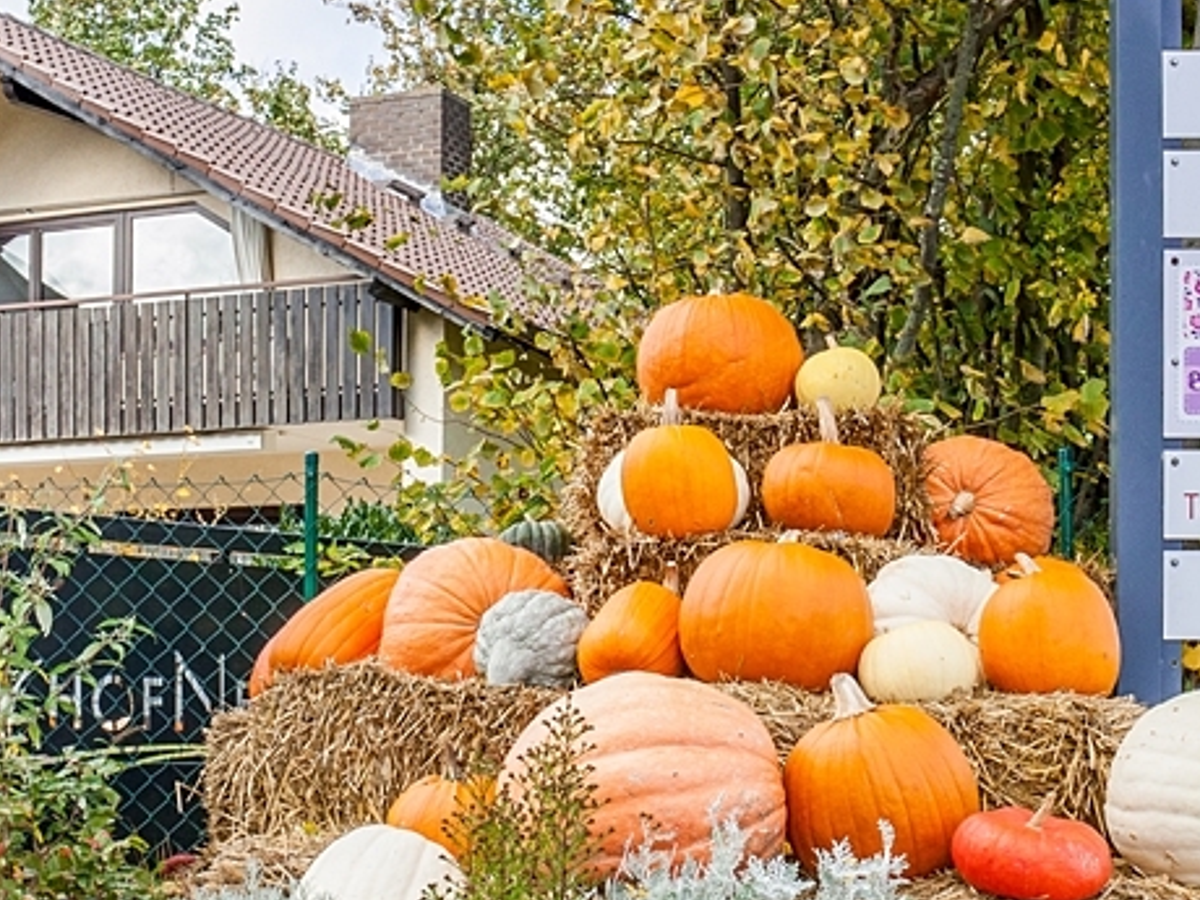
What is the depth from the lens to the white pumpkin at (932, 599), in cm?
537.5
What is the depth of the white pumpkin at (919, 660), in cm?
511.7
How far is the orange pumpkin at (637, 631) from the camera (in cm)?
528.5
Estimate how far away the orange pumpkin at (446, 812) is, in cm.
495.7
